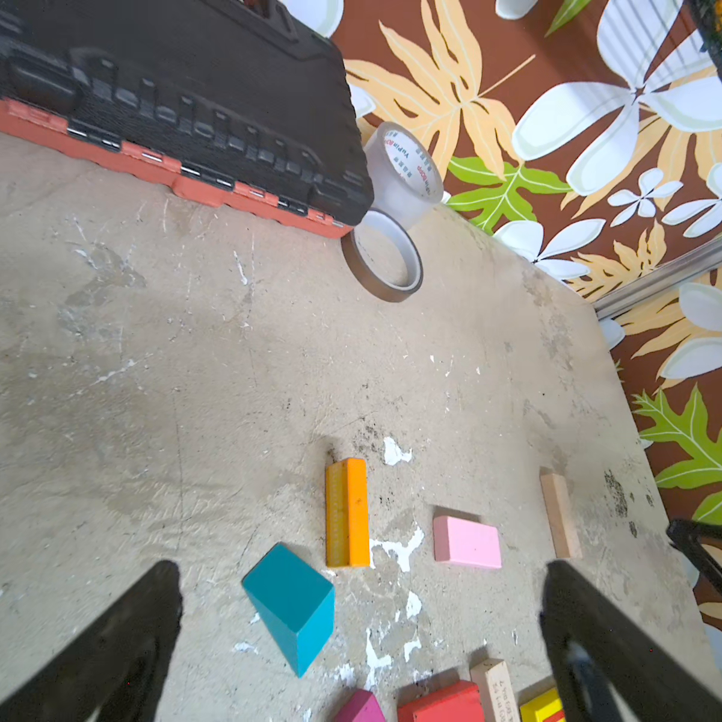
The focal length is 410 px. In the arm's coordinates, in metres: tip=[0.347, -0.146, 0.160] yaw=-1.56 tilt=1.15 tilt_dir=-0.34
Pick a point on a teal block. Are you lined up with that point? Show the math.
Teal block: at (290, 603)
Going straight down, the gripper lands at: (170, 612)
Gap right in the image ≈ 0.053 m
Gap up in the image ≈ 0.004 m
Image right, in the arm's axes = (cos(yaw), sin(yaw)) = (cos(-1.56), sin(-1.56)) = (0.011, -1.000)
Image up, in the arm's axes = (-sin(yaw), cos(yaw)) = (1.000, 0.011)
Move = gap right × image right + gap up × image up = 0.053 × (0.011, -1.000) + 0.004 × (1.000, 0.011) = (0.005, -0.053) m
New position = tip + move = (0.347, -0.146) + (0.005, -0.053) = (0.352, -0.199) m
Length of the move = √(0.005² + (-0.053)²) = 0.053 m
Lined up (within 0.02 m)? 0.053 ≥ 0.02, so no
